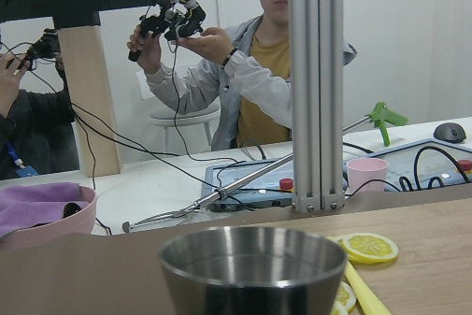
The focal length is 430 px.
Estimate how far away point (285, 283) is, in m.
0.144
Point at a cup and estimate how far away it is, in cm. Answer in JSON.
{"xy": [253, 291], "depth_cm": 14.2}
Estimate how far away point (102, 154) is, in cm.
117.3
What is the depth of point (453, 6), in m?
2.346
